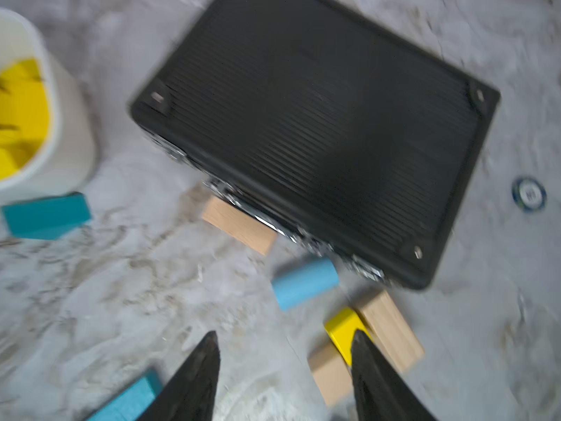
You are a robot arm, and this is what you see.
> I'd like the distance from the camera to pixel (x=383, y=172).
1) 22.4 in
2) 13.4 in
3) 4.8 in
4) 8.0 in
4)
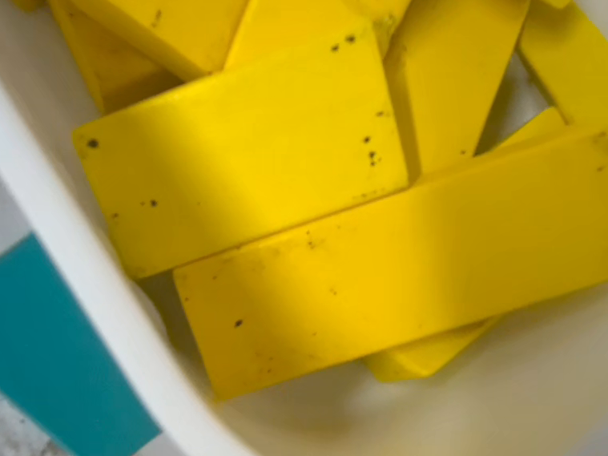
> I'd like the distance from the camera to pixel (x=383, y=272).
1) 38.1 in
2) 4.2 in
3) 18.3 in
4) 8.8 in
2)
